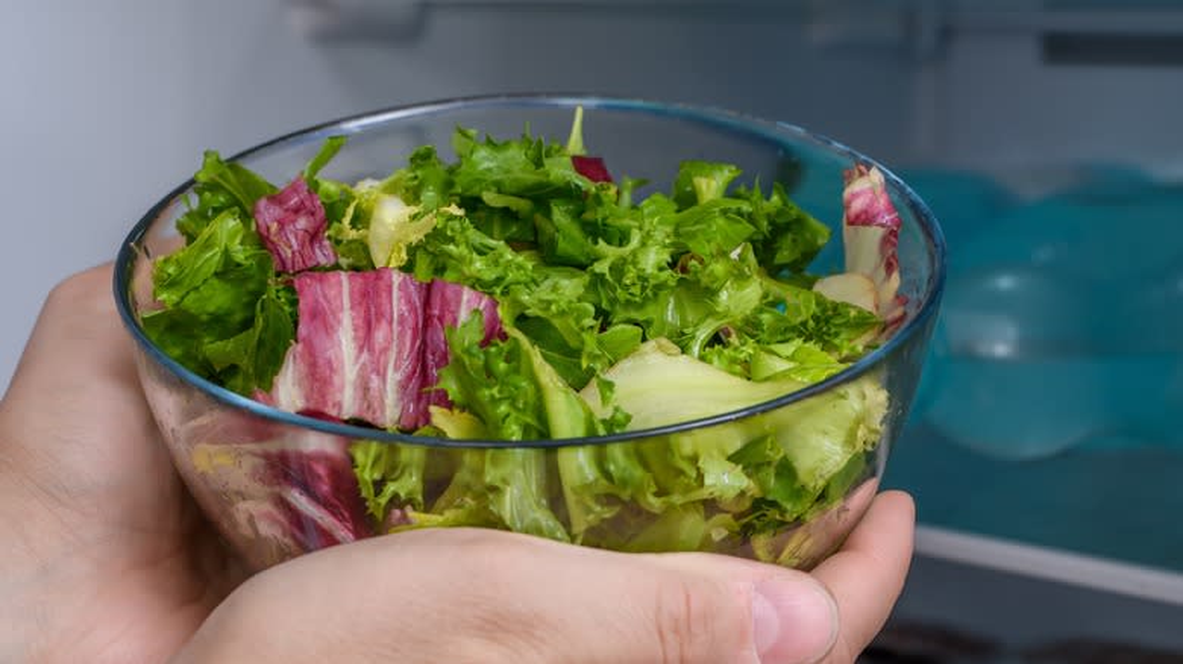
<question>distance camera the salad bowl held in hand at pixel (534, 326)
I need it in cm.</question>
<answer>42.9 centimetres</answer>
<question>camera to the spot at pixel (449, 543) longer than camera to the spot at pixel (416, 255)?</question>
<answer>No</answer>
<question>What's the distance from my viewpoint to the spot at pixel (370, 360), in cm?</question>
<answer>42.0 centimetres</answer>
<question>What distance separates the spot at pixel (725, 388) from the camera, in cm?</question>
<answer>41.0 centimetres</answer>
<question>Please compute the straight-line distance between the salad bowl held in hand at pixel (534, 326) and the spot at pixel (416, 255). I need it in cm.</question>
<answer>3.9 centimetres</answer>
